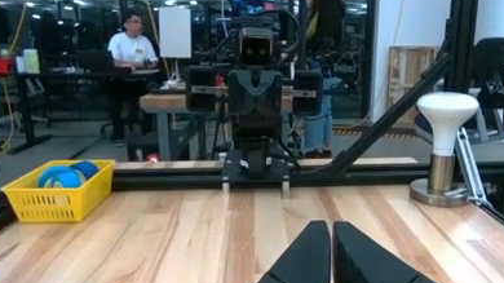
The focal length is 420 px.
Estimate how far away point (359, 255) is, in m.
0.084
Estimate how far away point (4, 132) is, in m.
4.074
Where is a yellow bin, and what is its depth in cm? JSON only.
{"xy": [42, 206], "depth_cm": 59.7}
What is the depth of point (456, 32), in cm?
71.5
